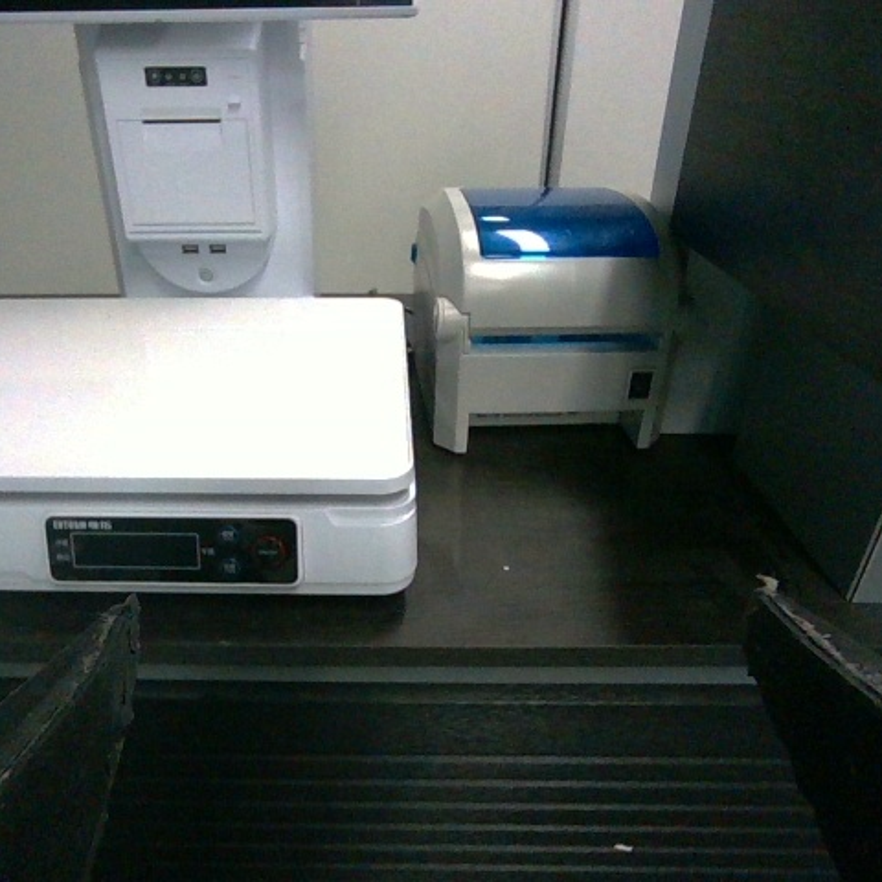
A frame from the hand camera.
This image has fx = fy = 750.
right of the claw: the blue-lidded label printer at pixel [555, 313]? Reply YES or NO. YES
